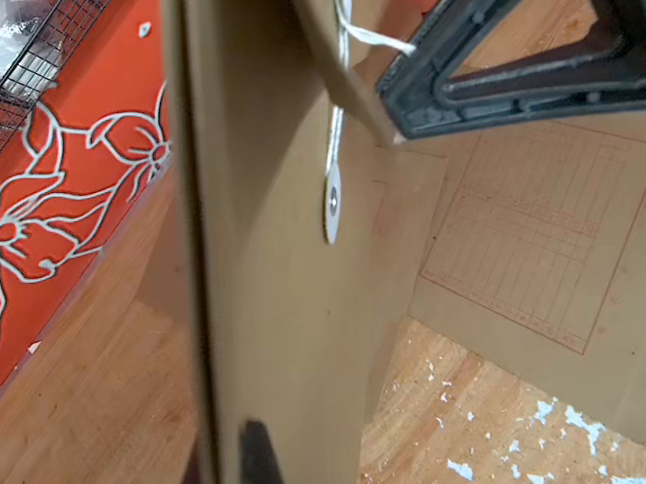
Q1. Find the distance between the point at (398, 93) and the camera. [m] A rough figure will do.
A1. approximately 0.15 metres

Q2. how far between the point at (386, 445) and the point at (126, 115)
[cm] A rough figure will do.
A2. approximately 47 centimetres

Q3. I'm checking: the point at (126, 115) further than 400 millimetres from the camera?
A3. yes

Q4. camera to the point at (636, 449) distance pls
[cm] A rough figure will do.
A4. approximately 43 centimetres

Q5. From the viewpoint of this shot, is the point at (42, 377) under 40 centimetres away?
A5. no

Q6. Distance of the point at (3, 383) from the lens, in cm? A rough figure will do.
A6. approximately 76 centimetres

